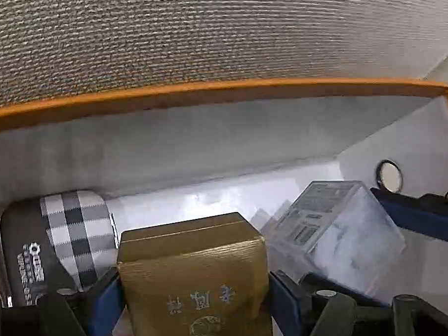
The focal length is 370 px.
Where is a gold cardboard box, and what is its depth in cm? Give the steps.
Pixel: (194, 279)
Endpoints: (127, 307), (267, 283)
Span in the image = √((267 − 127)² + (307 − 283)²) = 142 px
True span ≈ 4.9 cm
Depth = focal length × true span ÷ span in the image = 370 × 4.9 ÷ 142 = 12.8 cm
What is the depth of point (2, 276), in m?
0.152
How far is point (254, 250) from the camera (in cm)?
12.1
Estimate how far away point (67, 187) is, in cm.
16.1
